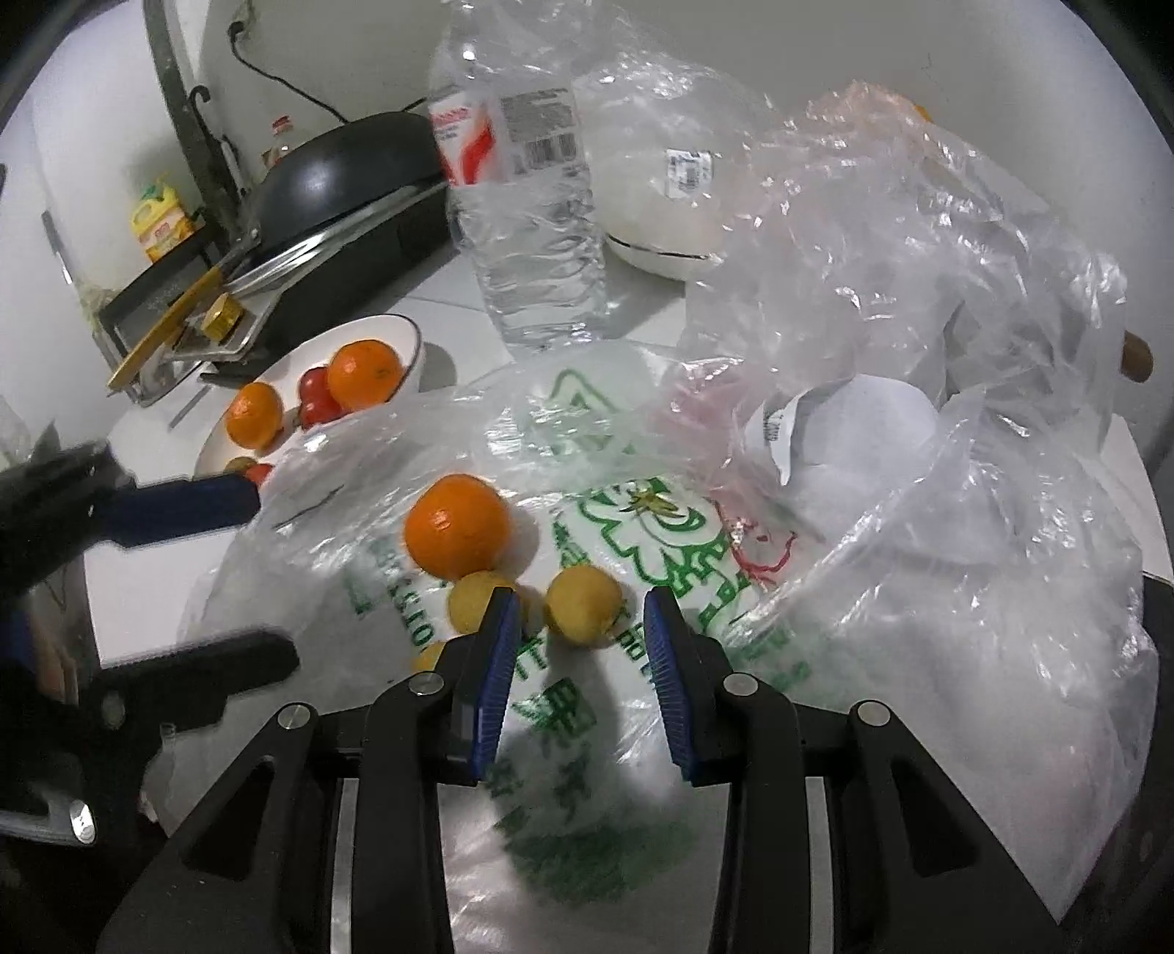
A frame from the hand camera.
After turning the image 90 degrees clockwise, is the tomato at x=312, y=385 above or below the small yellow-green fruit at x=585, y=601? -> Above
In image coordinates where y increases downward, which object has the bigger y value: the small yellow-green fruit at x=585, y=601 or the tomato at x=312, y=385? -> The small yellow-green fruit
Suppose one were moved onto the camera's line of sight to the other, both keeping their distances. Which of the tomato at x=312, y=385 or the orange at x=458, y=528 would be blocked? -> The tomato
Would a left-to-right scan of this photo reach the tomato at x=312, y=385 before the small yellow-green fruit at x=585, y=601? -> Yes
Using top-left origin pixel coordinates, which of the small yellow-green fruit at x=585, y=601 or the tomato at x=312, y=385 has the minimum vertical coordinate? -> The tomato
